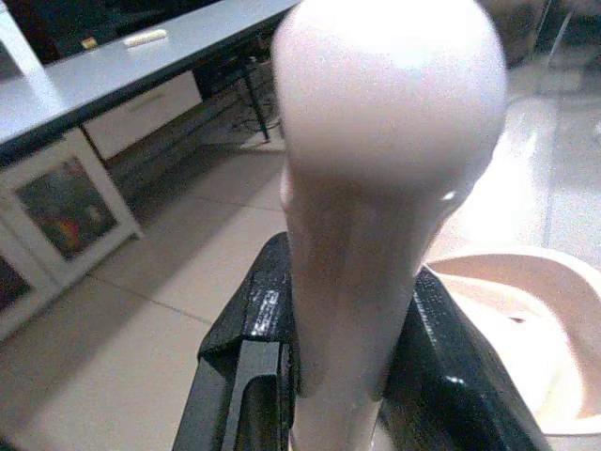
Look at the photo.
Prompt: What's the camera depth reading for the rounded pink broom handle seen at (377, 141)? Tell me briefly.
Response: 57 millimeters.

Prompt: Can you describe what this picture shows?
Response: A pale pink, rounded-ended object is held between black gripper fingers in a room with a tiled floor, a long table or counter, and a pinkish basin-like container.

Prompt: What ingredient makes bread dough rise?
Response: Yeast

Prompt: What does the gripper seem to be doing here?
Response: It seems to be gripping a pale pink handle-like object.

